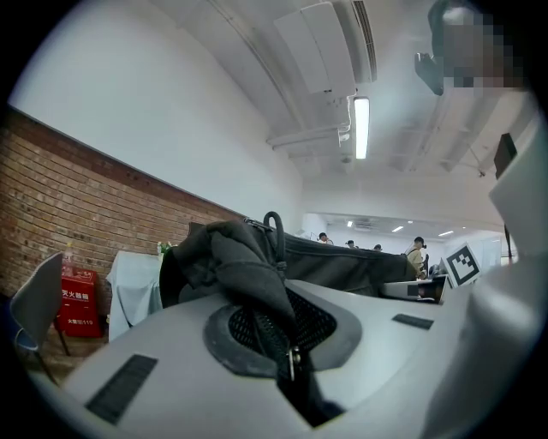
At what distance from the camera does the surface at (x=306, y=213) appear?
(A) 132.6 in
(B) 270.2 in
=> A
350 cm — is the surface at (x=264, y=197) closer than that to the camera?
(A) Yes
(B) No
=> A
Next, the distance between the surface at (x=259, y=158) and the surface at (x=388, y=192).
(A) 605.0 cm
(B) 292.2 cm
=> B
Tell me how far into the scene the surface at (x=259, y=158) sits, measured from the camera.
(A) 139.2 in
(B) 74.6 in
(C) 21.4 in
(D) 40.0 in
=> B
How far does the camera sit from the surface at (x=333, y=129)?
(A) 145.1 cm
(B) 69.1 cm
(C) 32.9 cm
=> A
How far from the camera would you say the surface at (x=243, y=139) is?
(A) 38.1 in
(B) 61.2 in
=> B
